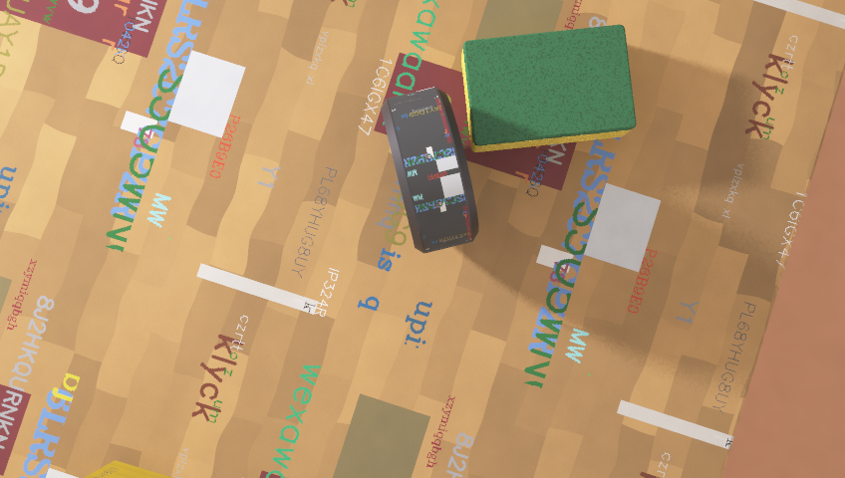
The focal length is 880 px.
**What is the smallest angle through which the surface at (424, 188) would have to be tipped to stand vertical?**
73°

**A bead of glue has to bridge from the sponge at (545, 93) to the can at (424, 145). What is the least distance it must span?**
0.4 inches

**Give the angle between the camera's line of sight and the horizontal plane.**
87°

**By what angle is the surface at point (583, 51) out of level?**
0°

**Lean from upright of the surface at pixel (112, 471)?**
0°

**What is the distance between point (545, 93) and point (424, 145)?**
3.7 inches

